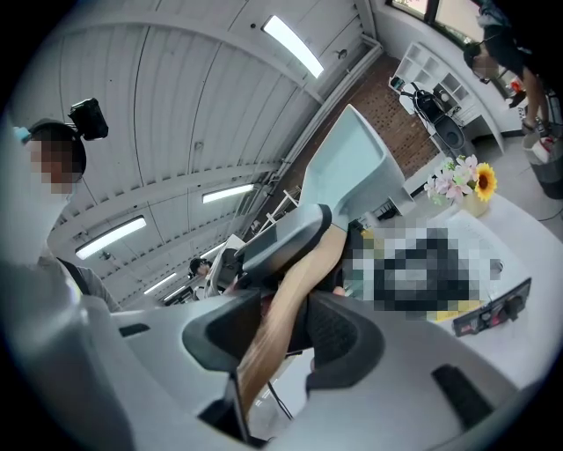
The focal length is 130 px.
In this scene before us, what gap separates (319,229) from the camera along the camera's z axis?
0.264ft

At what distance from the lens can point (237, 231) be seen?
5.046 metres

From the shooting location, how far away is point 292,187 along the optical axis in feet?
12.522

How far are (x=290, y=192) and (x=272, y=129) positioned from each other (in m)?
1.624

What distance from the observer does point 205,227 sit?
11.772ft

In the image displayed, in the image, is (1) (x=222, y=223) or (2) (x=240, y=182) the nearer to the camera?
(2) (x=240, y=182)

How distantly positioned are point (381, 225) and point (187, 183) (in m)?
3.716

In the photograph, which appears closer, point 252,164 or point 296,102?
point 296,102

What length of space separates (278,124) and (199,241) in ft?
13.478

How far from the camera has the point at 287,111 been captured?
7.207 feet

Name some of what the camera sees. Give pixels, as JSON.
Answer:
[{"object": "handle", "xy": [286, 296]}, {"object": "pan", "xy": [352, 167]}]

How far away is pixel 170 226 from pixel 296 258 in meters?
3.536

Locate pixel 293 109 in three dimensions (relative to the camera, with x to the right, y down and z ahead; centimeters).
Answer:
(18.8, -241.7, 223.8)

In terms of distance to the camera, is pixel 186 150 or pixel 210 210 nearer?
pixel 186 150

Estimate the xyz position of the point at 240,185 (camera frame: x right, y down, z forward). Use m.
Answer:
(-0.949, -0.884, 2.742)

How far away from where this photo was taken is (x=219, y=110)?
4.549ft

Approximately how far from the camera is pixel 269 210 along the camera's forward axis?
15.463 feet

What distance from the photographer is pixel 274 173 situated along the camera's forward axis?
3613 millimetres
